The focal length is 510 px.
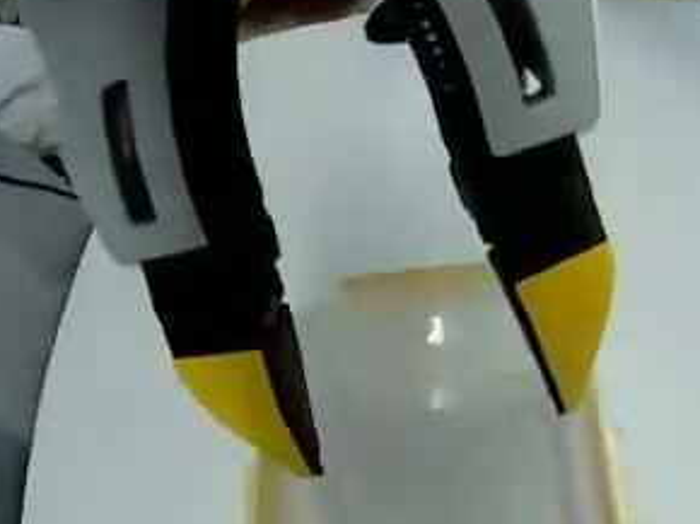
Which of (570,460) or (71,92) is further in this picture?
(570,460)

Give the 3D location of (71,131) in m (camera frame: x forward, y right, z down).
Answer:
(0.087, -0.056, -0.026)

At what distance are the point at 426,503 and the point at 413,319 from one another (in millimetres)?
98

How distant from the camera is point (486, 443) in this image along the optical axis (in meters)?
0.216

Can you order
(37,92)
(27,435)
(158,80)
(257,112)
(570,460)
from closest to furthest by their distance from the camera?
(158,80) → (570,460) → (27,435) → (257,112) → (37,92)

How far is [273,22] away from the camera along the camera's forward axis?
0.112m

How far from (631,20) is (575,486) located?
0.503 meters

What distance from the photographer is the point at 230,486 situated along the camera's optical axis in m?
0.230

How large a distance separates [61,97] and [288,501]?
198mm

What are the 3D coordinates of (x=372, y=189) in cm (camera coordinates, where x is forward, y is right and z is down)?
(33.9, 1.5, -4.9)

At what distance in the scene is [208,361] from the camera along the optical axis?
0.106 meters

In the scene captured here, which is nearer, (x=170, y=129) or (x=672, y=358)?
(x=170, y=129)

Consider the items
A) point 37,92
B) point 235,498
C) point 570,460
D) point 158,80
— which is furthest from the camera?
point 37,92

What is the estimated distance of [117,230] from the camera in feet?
0.314

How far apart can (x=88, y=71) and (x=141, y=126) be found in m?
0.016

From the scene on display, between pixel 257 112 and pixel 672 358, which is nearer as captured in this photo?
pixel 672 358

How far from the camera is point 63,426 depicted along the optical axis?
275mm

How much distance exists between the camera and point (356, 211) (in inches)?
12.97

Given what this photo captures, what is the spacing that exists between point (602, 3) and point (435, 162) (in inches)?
14.23

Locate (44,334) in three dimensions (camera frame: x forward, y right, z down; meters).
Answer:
(0.339, -0.239, 0.048)

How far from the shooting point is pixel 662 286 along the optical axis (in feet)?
0.802

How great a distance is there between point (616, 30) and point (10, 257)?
1.954ft

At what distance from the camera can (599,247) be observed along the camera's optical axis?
9.0 centimetres
